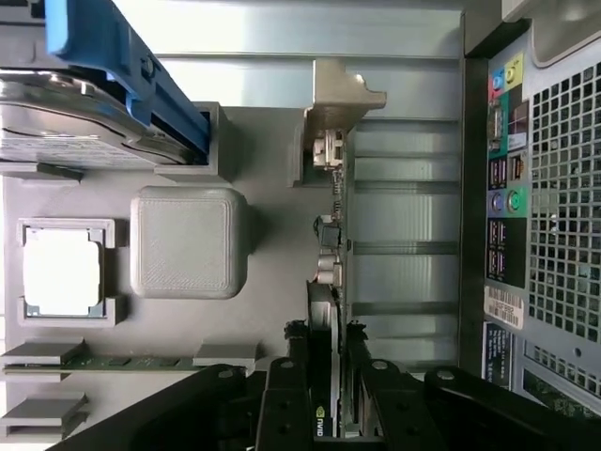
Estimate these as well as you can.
> Let me know the depth of pixel column 192, row 332. Tell me briefly.
9 inches.
> Let me know the depth of pixel column 580, row 354. Tell me briefly.
6 inches.
> Let me know the depth of pixel column 557, row 314. Tell me briefly.
7 inches.
> Let me know the depth of pixel column 172, row 380. Tell me briefly.
9 inches.
